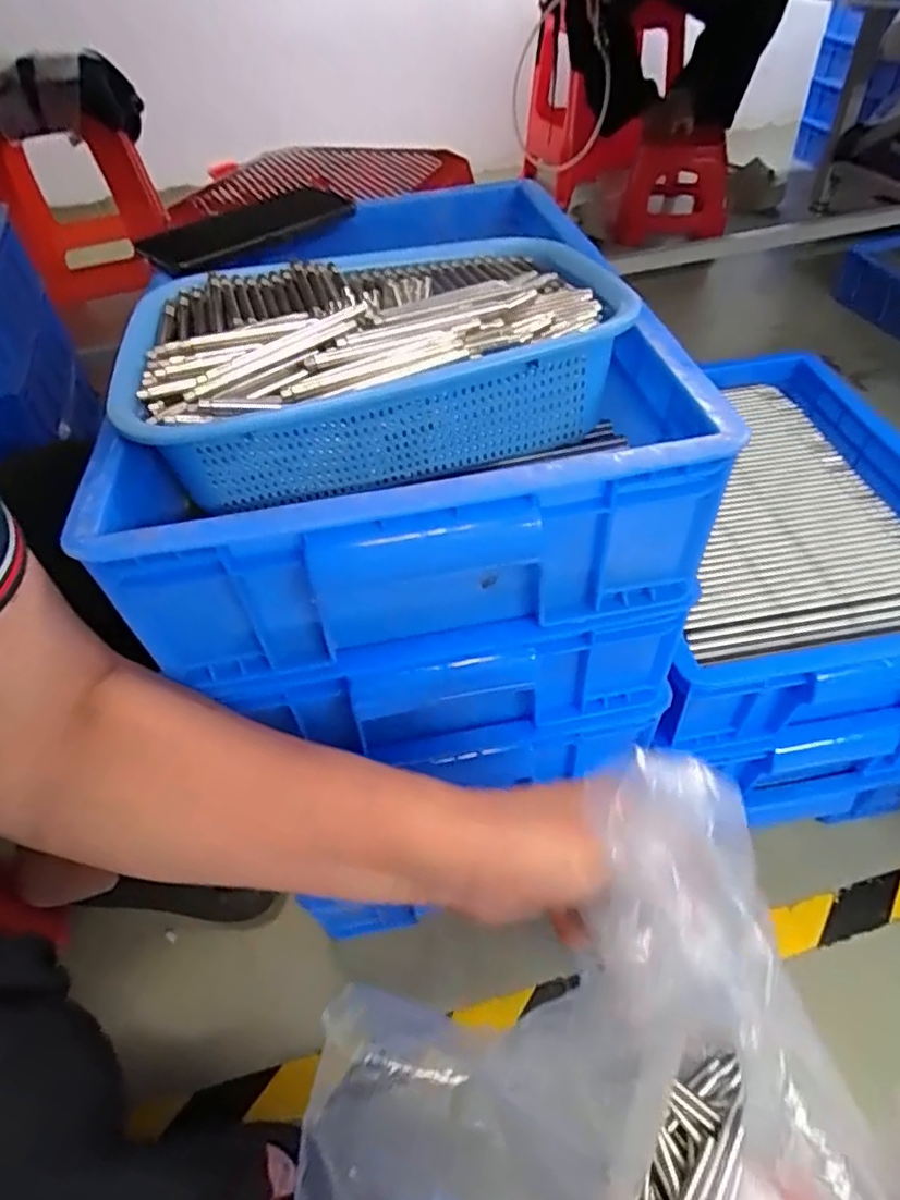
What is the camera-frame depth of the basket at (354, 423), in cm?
40.5
